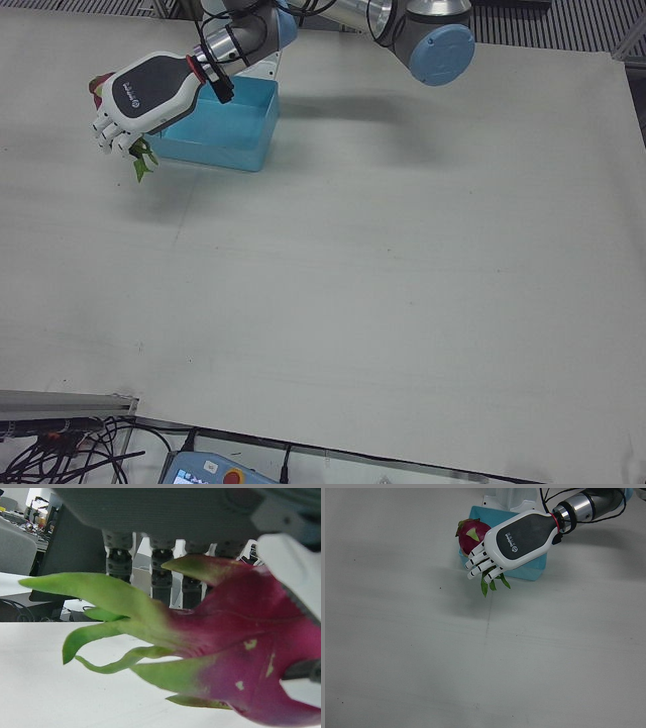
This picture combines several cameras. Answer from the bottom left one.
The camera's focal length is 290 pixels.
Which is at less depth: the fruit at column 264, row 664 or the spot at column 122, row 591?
The fruit at column 264, row 664.
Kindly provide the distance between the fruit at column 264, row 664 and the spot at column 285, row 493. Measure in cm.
7 centimetres.
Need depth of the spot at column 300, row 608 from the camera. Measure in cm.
9 centimetres.
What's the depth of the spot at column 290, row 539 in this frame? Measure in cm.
8 centimetres.
